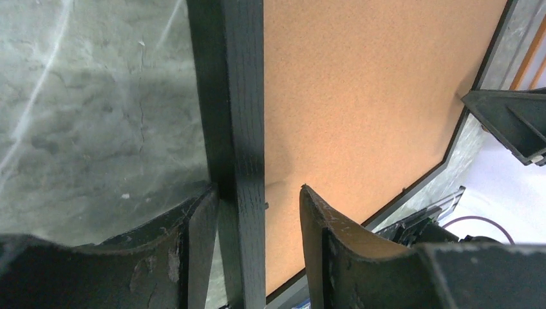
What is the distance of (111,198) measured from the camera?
0.407 ft

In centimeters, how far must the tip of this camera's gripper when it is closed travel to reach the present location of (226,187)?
1.8

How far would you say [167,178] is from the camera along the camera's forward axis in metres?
0.138

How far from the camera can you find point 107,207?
12.5 centimetres

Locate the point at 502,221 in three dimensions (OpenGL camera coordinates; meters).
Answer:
(0.559, -0.157, -0.667)

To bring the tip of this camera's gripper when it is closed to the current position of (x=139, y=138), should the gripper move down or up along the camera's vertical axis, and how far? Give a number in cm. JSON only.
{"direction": "up", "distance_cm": 2.5}

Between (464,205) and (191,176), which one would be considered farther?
(464,205)

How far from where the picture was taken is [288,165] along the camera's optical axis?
18.2cm

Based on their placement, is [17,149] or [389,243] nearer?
[389,243]

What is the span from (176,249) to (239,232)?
3.44 inches

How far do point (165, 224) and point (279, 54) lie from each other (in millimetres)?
96

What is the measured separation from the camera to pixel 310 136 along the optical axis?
18.4 cm

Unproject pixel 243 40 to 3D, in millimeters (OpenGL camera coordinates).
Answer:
(-12, 47, -113)

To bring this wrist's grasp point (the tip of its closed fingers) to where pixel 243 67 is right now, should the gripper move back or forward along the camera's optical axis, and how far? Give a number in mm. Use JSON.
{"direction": "back", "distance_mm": 31}

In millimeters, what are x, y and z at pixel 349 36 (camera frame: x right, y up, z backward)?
(46, 72, -166)

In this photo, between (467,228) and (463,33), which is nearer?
(463,33)

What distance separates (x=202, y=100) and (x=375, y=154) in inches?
7.24

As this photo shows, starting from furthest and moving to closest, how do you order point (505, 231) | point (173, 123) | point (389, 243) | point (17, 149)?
point (505, 231), point (173, 123), point (17, 149), point (389, 243)

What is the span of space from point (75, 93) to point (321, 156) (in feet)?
0.492

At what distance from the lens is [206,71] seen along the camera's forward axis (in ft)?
0.392

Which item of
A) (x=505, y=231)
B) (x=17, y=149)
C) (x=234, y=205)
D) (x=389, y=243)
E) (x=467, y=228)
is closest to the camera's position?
(x=389, y=243)

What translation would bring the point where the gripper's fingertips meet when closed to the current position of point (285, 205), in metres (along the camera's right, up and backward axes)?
(0.015, -0.017, -0.048)

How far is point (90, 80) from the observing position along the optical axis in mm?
99

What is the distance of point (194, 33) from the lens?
114 mm

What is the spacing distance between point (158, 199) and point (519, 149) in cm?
31.8

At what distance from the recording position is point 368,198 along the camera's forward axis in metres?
0.289

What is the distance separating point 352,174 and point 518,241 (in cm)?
67.2
